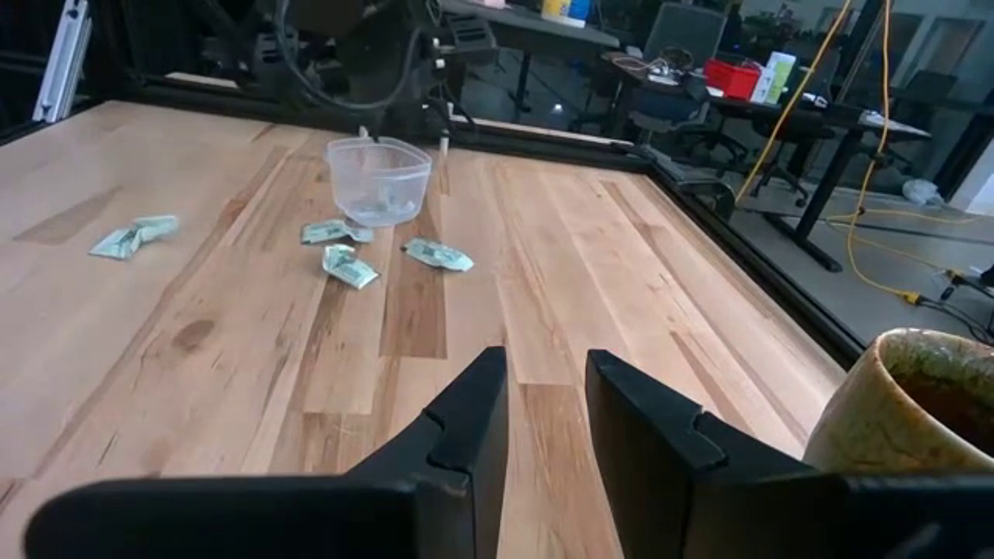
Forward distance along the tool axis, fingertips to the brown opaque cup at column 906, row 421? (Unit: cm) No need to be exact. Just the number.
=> 5
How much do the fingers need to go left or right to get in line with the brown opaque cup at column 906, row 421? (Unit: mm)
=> right 133
